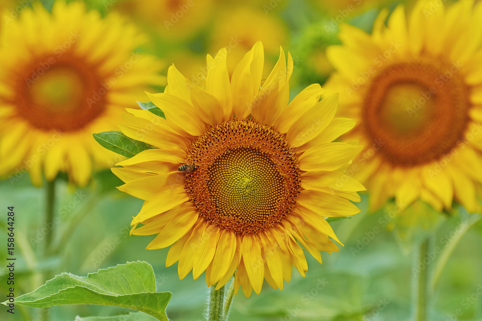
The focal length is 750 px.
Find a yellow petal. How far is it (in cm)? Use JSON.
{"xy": [247, 80], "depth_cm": 56.8}
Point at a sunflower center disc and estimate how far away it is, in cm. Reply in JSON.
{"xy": [242, 176], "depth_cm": 59.1}
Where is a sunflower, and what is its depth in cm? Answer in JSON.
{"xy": [239, 173], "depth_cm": 59.3}
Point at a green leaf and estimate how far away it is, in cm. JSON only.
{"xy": [120, 143], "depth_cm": 57.2}
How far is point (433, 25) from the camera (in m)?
0.750
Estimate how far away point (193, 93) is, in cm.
56.5
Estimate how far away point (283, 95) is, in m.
0.570
